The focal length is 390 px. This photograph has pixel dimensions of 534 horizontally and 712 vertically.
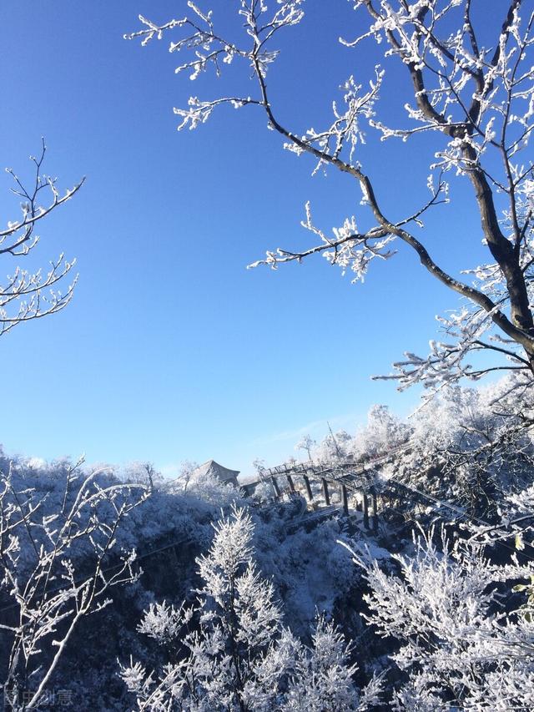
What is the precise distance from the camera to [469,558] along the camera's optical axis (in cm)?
985

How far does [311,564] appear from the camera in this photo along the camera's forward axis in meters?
22.4

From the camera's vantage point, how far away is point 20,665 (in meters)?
11.0

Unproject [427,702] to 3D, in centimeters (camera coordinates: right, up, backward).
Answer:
(435, -938, -1047)

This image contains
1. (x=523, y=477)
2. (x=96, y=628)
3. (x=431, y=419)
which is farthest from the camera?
(x=431, y=419)

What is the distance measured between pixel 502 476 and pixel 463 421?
12.0m

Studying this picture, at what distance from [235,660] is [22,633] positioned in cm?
1085

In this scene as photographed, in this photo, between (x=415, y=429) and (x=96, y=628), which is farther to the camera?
(x=415, y=429)

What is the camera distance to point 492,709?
324 centimetres

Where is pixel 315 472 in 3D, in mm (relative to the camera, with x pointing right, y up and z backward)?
(3531, -8450, -27953)

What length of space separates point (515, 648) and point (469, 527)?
52.9 inches

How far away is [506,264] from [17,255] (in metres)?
3.29

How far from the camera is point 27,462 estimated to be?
21.3 meters

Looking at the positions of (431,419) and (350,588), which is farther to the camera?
(431,419)

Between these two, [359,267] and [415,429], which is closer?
[359,267]

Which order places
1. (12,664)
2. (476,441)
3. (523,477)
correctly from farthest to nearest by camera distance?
(476,441) → (523,477) → (12,664)

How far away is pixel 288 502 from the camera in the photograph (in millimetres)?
27938

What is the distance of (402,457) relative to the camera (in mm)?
33188

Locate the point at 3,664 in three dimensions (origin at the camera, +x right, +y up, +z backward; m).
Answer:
(-8.31, -9.75, -12.20)

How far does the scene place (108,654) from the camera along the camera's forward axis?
1466 centimetres

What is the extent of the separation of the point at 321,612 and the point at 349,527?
635 cm

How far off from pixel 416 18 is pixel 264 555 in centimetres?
2307

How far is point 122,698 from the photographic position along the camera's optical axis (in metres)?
13.6
